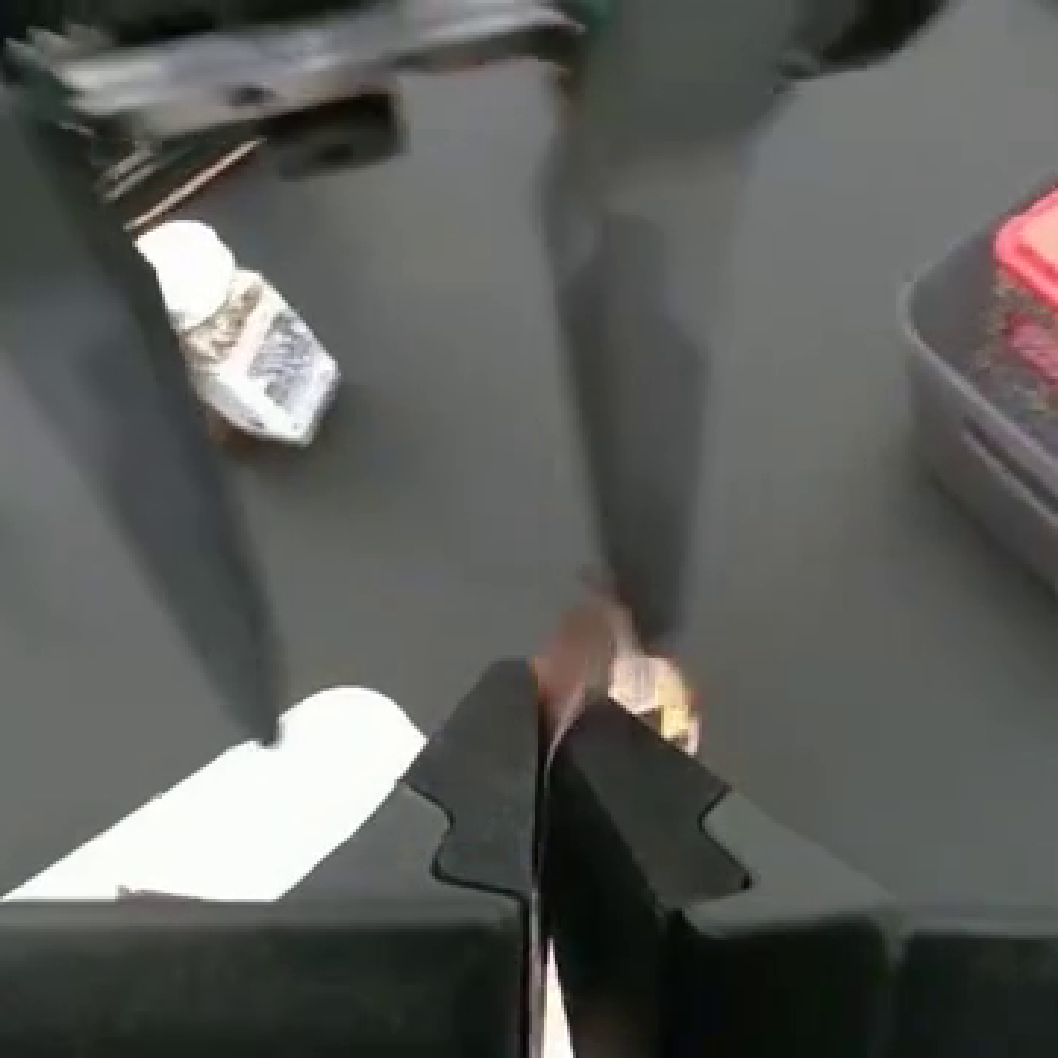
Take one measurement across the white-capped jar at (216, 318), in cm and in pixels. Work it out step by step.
Real size ≈ 10.9 cm
Endpoints: (144, 234), (313, 430)
Size in the image = √((313 - 144)² + (430 - 234)²) = 259 px
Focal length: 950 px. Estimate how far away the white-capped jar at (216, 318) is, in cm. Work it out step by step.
Distance = focal length · real size / size in the image = 950 · 10.9 / 259 = 40.0 cm
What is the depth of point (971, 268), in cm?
29.0
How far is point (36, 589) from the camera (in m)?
0.467
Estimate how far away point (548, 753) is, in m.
0.084
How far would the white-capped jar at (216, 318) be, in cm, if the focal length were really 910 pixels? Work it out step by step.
Distance = focal length · real size / size in the image = 910 · 10.9 / 259 = 38.3 cm
